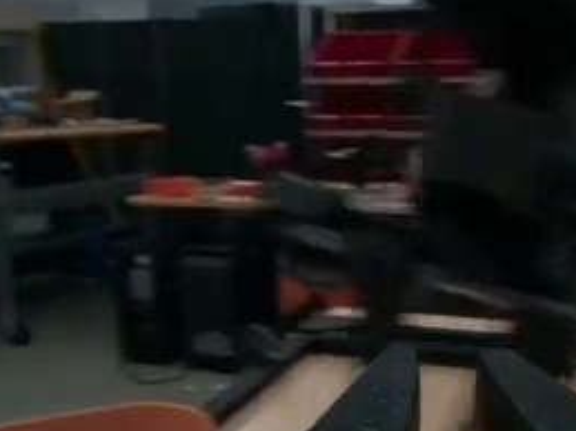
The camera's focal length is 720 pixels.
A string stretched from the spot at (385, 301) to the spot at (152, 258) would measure 122 inches.
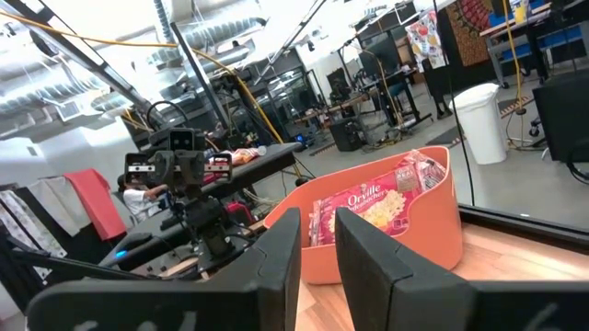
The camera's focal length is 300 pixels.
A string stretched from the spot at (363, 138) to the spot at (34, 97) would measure 174 inches.
